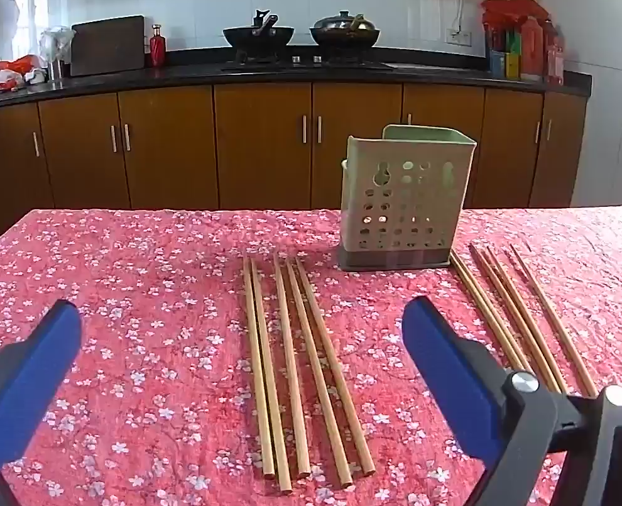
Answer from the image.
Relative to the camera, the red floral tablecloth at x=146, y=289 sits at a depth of 360 mm.
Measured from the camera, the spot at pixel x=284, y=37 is 1438 mm away.
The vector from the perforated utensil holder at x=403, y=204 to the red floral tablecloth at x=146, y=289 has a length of 272 mm.
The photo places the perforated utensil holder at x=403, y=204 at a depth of 383 mm.
